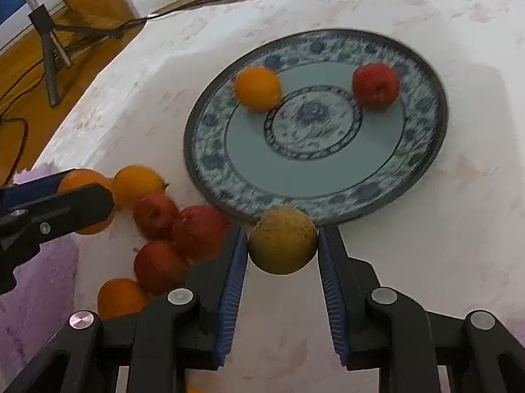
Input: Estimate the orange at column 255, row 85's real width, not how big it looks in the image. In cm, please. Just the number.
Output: 3.4
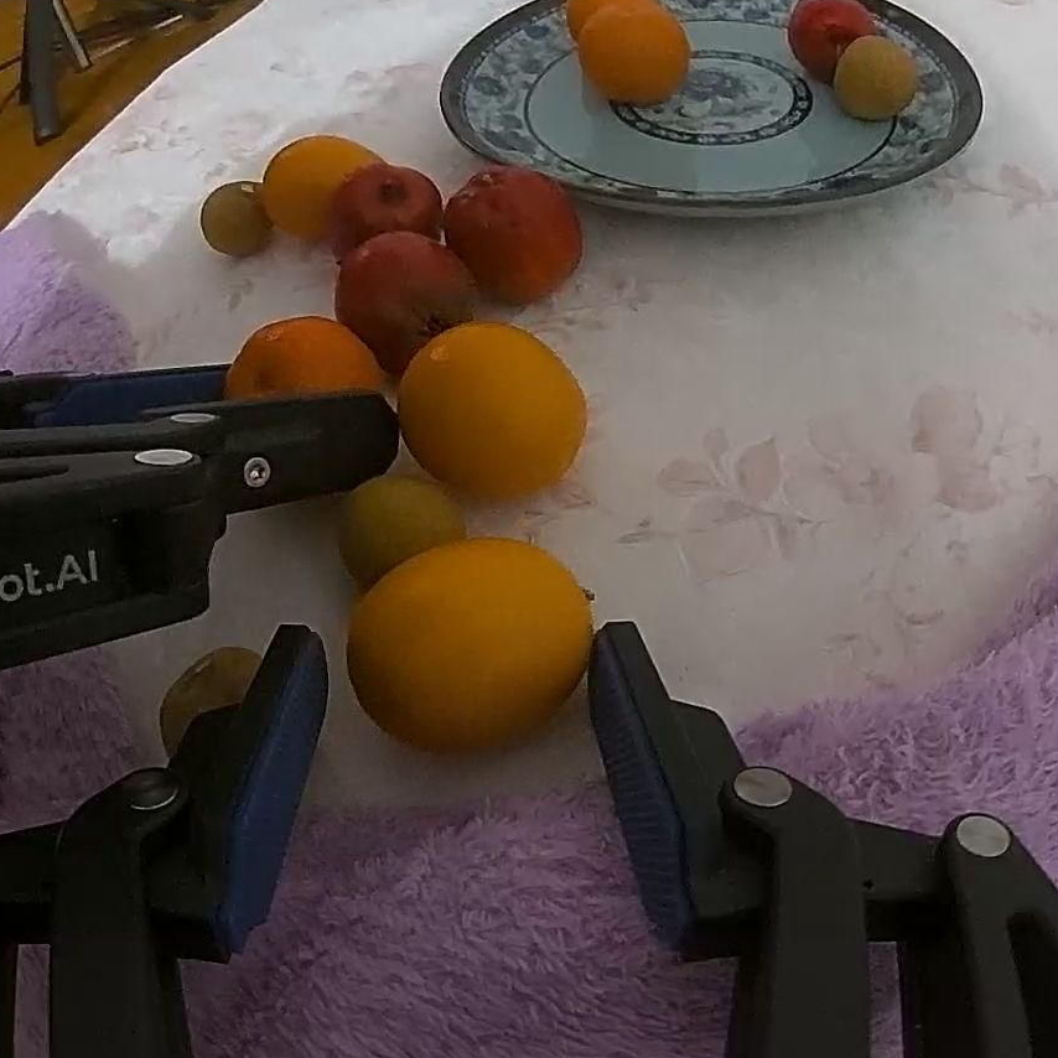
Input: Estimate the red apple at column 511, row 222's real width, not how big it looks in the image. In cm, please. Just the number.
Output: 2.8
